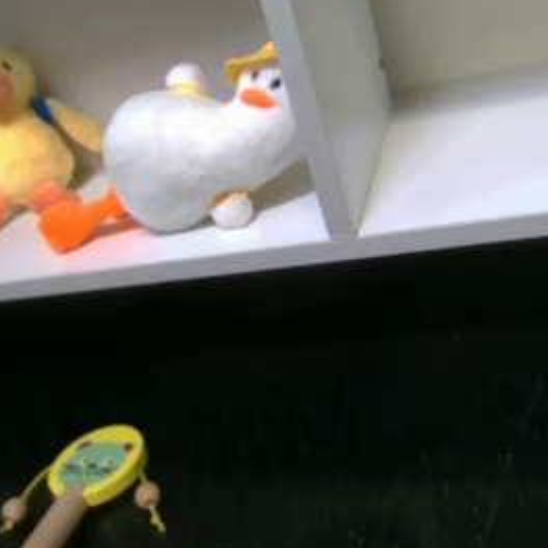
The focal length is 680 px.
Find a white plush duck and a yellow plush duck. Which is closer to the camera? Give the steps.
White plush duck: at (194, 146), depth ≈ 30.8 cm
Yellow plush duck: at (28, 160), depth ≈ 39.5 cm
Comparison: 30.8 < 39.5
Answer: white plush duck
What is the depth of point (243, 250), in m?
0.301
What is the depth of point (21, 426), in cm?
37.6
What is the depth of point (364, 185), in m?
0.310
